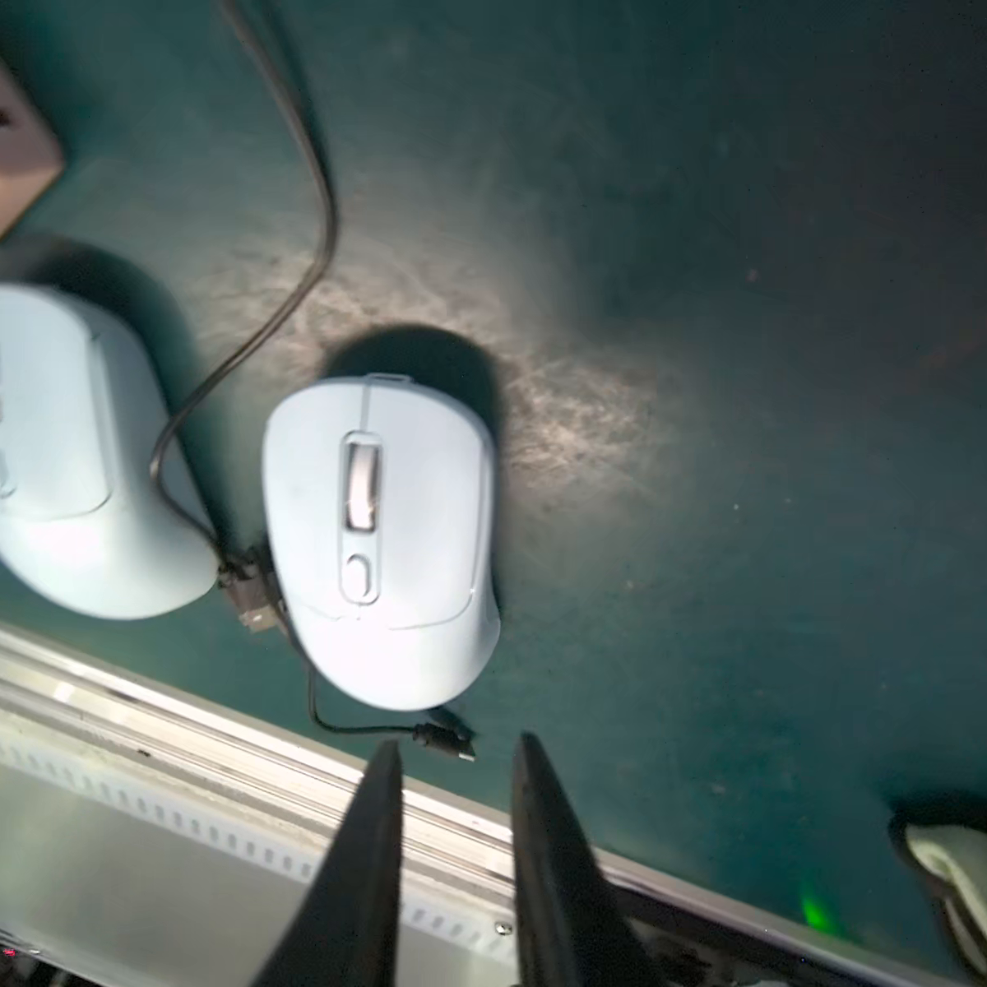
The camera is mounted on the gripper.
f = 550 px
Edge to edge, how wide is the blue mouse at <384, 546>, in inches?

roughly 2.2 in

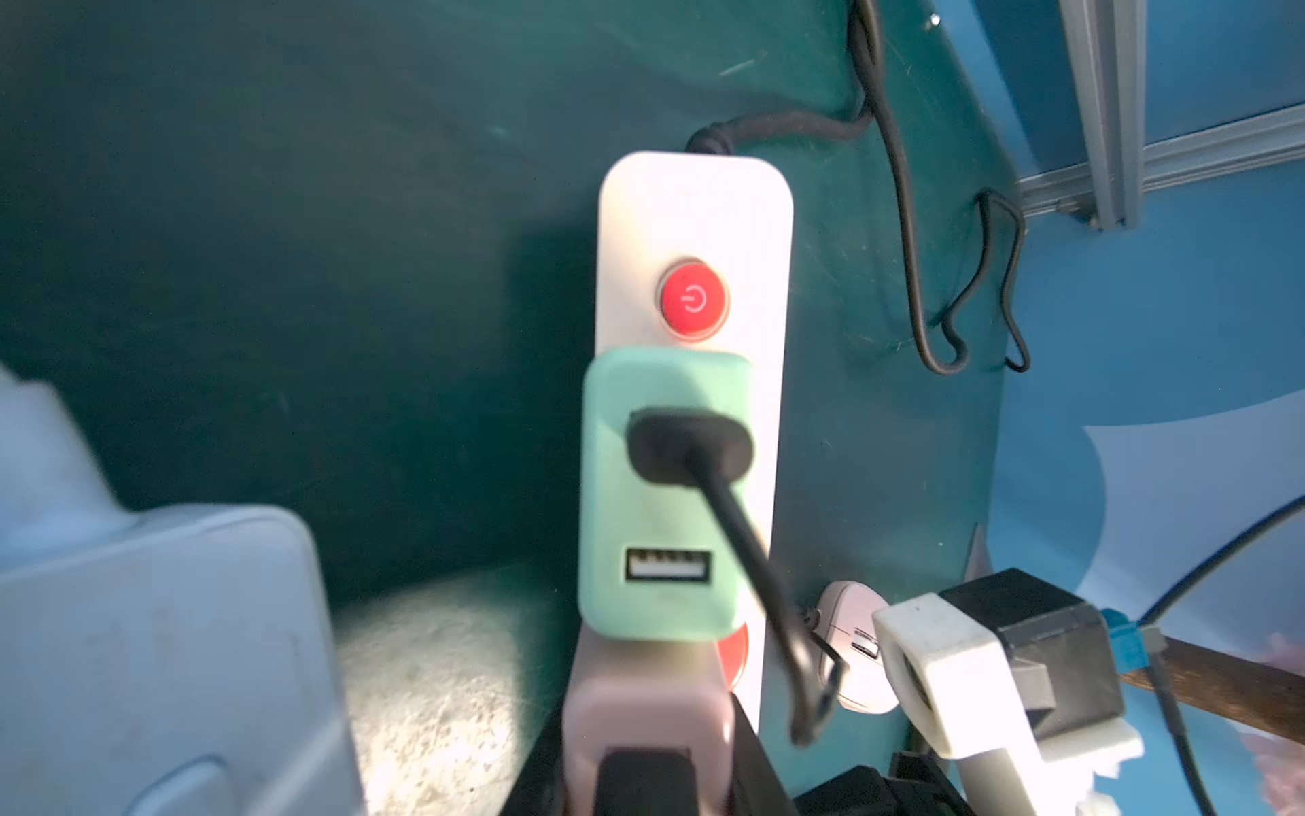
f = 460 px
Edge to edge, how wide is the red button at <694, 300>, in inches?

roughly 0.6 in

